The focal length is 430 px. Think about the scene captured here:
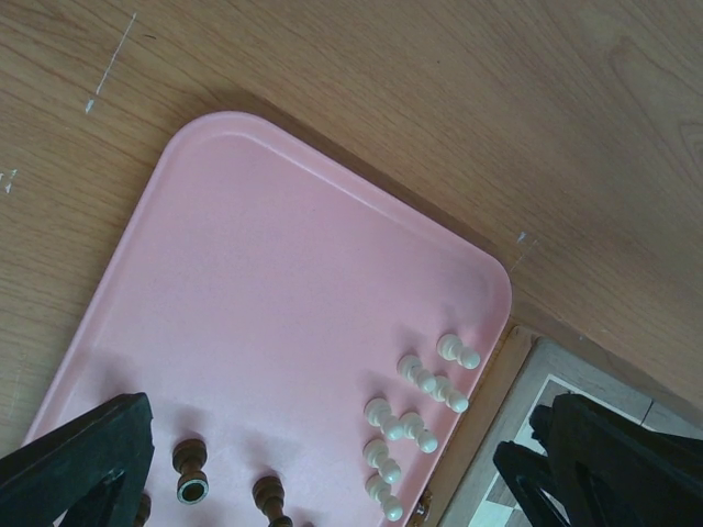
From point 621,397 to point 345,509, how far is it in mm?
219

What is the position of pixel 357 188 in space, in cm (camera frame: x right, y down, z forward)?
(0.5, -4.1, 22.6)

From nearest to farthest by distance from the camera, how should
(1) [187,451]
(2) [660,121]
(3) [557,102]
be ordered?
(1) [187,451], (3) [557,102], (2) [660,121]

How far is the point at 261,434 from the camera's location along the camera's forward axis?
0.780 feet

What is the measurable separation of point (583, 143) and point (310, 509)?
0.30 meters

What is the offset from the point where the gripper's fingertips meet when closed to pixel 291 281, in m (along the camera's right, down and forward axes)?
(-0.030, -0.026, 0.132)

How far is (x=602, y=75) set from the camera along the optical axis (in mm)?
283

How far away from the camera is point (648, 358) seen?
364 mm

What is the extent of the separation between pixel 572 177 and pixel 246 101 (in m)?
0.22

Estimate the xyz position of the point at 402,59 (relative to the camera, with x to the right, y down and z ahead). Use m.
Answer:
(0.030, -0.111, 0.229)

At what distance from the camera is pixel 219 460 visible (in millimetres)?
231

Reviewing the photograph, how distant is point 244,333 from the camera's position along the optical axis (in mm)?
223

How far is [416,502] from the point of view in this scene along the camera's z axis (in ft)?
0.91

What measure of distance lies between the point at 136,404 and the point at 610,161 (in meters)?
0.33

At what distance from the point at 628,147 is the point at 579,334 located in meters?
0.14

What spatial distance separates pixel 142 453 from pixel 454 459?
0.24m

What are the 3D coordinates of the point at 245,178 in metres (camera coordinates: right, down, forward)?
(-0.049, -0.042, 0.208)

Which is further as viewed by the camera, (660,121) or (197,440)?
(660,121)

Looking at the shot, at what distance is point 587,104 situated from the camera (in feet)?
0.93

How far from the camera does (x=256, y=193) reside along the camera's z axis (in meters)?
0.21

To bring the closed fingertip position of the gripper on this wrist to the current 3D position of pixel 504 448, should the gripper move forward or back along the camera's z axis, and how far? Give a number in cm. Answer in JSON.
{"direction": "forward", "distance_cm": 10.4}

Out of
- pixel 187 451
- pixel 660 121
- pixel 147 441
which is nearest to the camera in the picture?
pixel 147 441

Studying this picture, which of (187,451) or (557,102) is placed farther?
(557,102)

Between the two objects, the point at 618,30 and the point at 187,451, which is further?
the point at 618,30

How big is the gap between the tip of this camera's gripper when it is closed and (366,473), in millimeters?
200

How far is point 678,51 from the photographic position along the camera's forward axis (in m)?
0.30

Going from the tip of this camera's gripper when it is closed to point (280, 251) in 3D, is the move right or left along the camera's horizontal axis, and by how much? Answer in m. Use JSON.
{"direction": "left", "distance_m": 0.035}
